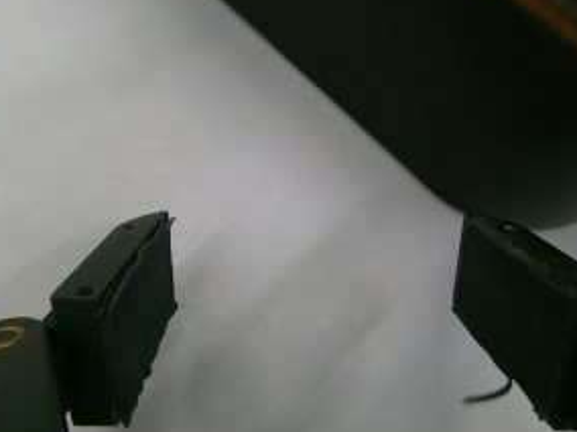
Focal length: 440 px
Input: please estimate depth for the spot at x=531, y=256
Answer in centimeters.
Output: I'd say 7.9 cm.
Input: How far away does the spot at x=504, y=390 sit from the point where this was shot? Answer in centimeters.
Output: Its depth is about 12.6 cm.
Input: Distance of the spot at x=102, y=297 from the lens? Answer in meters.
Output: About 0.066 m.
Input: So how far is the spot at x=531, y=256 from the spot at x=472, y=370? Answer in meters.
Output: Somewhere around 0.061 m.
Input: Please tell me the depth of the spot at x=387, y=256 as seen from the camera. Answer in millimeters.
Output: Looks like 134 mm.
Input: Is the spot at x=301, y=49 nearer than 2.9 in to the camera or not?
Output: No
